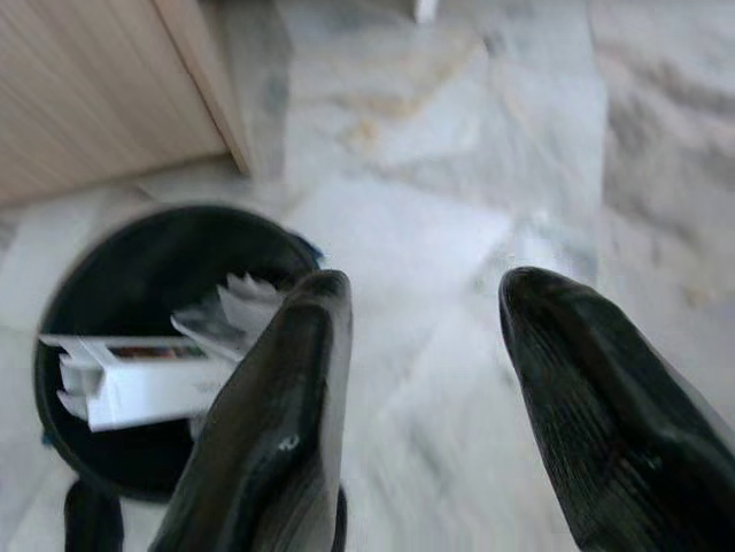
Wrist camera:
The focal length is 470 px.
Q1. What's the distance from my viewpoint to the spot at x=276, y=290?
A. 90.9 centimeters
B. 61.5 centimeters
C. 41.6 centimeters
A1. B

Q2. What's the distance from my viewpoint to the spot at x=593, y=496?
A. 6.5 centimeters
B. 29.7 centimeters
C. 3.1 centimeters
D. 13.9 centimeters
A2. A

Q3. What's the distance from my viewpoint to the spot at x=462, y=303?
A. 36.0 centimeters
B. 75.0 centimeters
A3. B

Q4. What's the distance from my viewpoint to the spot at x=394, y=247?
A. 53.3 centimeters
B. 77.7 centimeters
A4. B

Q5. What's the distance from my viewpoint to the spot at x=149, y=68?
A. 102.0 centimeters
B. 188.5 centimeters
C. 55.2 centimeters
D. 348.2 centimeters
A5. C

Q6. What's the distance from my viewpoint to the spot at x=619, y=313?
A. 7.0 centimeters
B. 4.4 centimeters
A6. A

